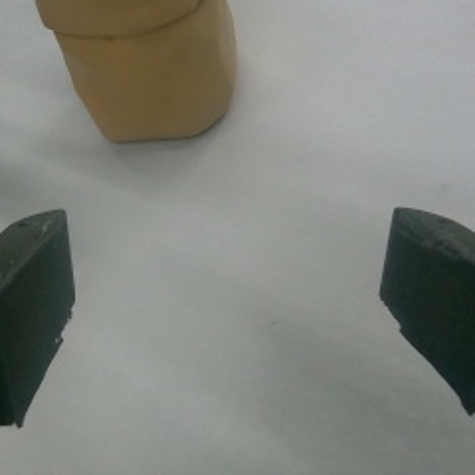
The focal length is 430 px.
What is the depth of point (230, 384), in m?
0.136
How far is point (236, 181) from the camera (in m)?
0.178
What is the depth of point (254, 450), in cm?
12.5
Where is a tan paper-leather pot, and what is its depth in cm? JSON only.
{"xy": [147, 48], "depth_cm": 15.0}
